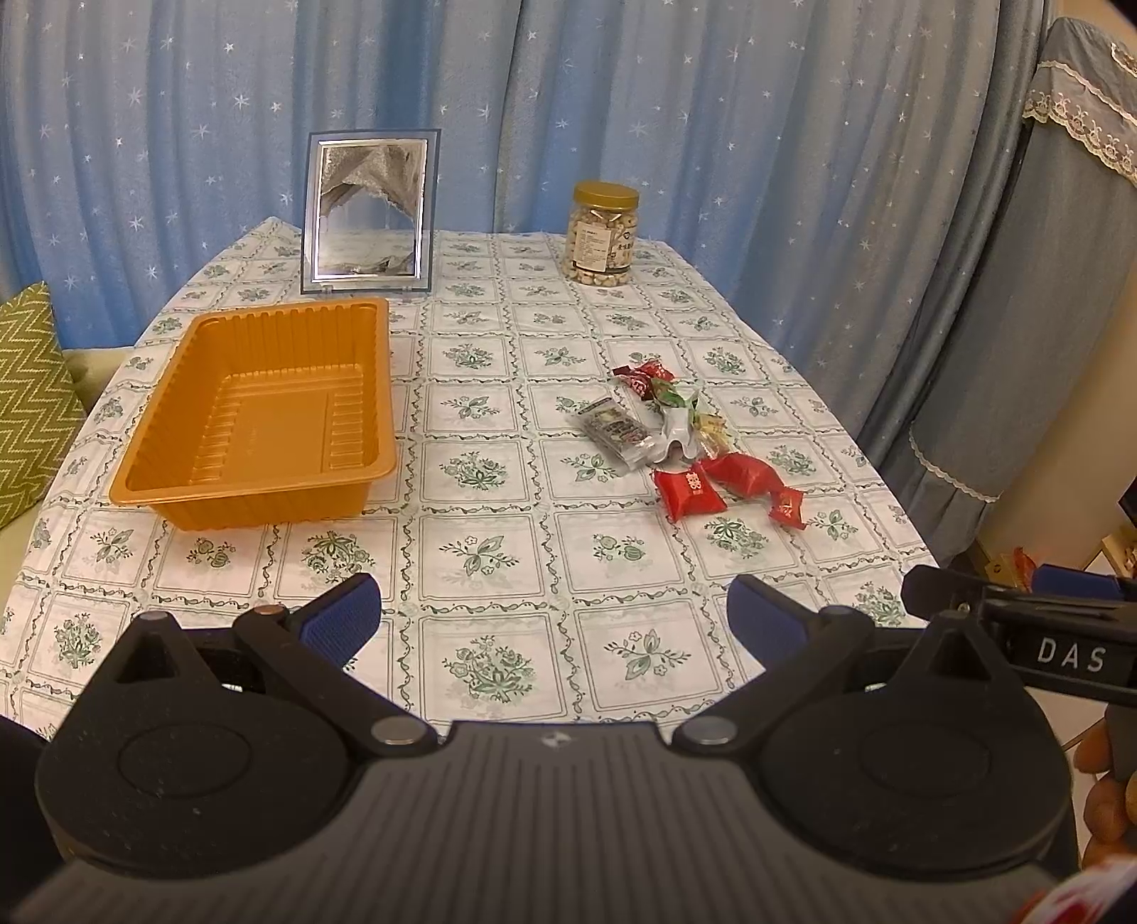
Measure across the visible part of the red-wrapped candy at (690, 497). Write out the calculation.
Actual size ≈ 3.5 cm
Edge pixels: (685, 471), (694, 514)
Size in the image = √((694 − 685)² + (514 − 471)²) = 44 px
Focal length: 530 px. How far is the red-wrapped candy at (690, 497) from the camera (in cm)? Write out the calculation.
Distance from the camera = focal length × actual size / size in the image = 530 × 3.5 / 44 = 42.2 cm
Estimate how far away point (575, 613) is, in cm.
33.8
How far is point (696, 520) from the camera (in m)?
0.415
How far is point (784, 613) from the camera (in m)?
0.102
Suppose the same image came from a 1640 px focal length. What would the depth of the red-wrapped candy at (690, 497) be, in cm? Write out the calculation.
Distance from the camera = focal length × actual size / size in the image = 1640 × 3.5 / 44 = 130.5 cm
